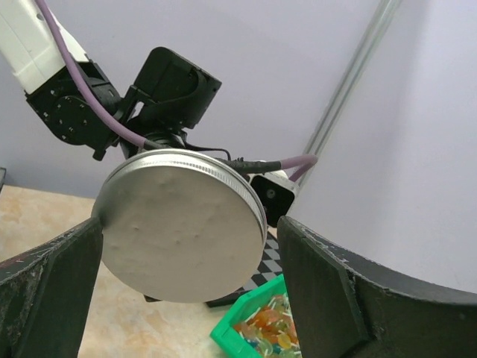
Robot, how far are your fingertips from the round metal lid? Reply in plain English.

The gap between the jaw tips and the round metal lid is about 1.7 centimetres.

